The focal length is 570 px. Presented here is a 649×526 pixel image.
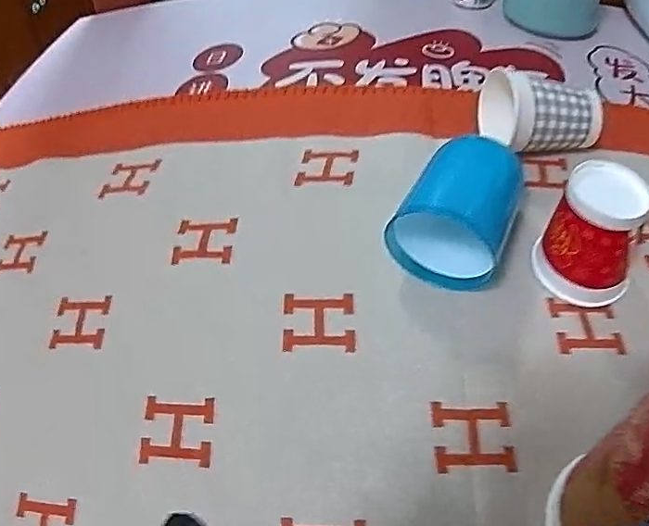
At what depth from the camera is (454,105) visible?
51.8 cm

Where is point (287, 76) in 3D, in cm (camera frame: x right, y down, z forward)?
(-4.3, -19.7, 57.9)

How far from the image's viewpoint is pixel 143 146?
522 millimetres

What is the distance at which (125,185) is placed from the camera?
0.488 meters

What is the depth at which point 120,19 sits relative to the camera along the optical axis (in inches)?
29.87

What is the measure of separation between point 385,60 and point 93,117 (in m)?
0.316

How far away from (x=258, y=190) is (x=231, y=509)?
0.256 m

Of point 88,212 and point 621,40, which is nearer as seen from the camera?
point 88,212

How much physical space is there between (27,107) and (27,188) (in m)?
0.180

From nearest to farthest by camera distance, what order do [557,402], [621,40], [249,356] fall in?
[557,402] → [249,356] → [621,40]

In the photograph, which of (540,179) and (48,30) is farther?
(48,30)

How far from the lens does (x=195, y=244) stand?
16.87 inches

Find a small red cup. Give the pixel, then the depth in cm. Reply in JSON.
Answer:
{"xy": [589, 246], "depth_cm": 33.1}

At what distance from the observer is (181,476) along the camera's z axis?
31.1cm

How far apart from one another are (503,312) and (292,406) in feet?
0.495

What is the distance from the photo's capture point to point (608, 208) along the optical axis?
1.027 feet

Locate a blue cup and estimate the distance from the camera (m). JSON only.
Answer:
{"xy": [459, 219], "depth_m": 0.338}

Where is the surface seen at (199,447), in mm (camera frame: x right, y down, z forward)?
(-77, 107, 322)

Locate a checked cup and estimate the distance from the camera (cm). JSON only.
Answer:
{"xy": [542, 112], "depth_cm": 41.9}

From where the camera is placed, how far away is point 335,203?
0.442m
